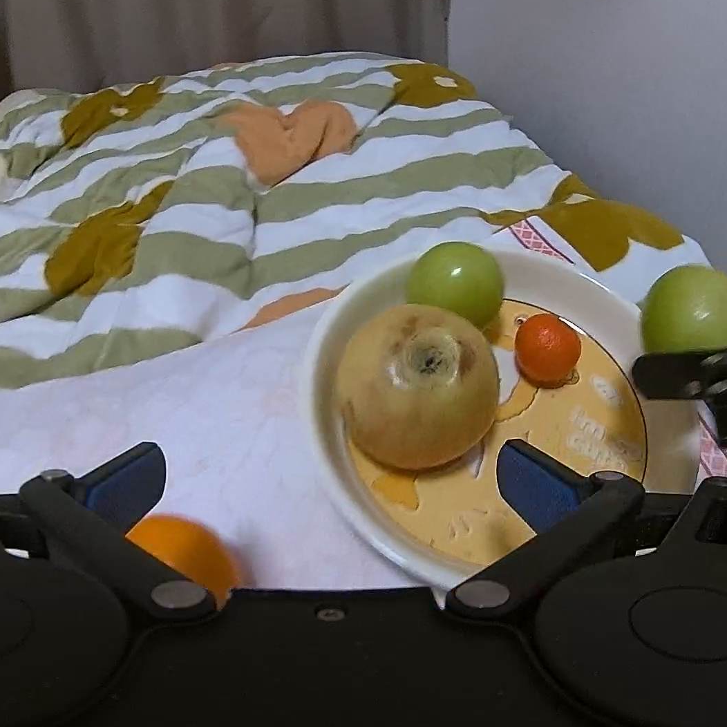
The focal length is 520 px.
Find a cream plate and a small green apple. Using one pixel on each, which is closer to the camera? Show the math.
Cream plate: pixel (330, 456), depth ≈ 21.2 cm
Small green apple: pixel (455, 280), depth ≈ 25.0 cm
Depths: 21.2 < 25.0
Answer: cream plate
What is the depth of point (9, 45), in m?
0.897
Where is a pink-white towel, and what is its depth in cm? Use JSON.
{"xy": [192, 414], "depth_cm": 25.9}
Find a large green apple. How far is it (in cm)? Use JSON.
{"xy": [693, 311], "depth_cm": 16.8}
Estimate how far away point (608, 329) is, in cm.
27.0
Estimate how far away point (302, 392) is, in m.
0.227
